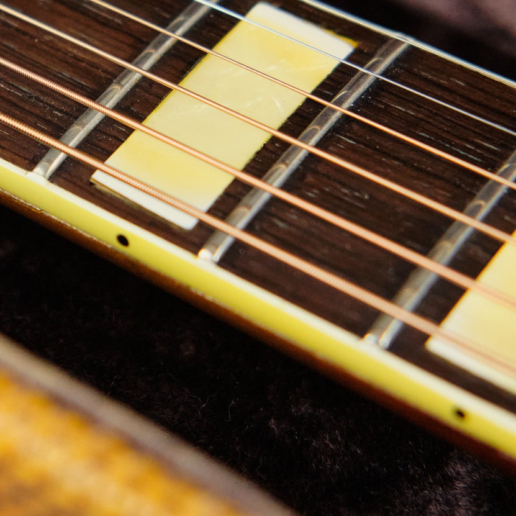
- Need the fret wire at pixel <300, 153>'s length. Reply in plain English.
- 4.5 cm, roughly.
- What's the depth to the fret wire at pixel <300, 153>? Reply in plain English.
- About 23.6 cm from the camera.
